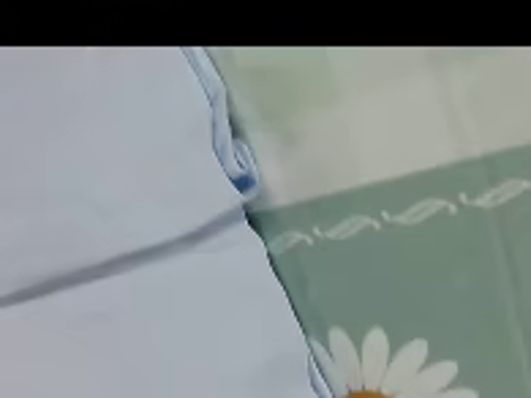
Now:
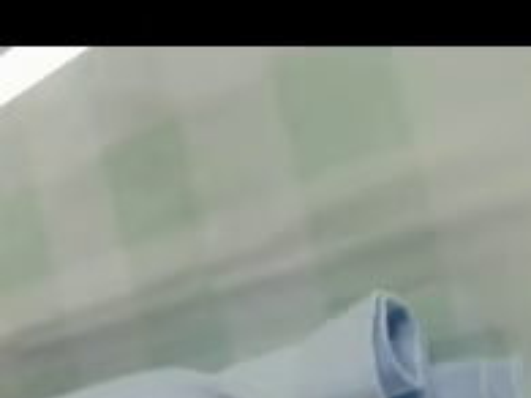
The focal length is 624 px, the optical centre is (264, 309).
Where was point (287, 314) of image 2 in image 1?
out of view
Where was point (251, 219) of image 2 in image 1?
out of view
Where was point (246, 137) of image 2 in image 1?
out of view
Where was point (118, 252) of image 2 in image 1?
out of view
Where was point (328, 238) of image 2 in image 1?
out of view
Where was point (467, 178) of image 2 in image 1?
out of view
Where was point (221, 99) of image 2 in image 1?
out of view
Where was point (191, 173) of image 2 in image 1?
out of view
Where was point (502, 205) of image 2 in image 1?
out of view
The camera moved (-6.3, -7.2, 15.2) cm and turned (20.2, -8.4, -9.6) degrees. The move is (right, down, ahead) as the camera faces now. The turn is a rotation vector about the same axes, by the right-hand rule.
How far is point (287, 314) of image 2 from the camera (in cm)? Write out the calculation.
Same point in image 1: out of view, so can't triangulate
Depth ≈ 20.1 cm
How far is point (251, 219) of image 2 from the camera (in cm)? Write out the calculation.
Same point in image 1: out of view, so can't triangulate
Depth ≈ 20.2 cm
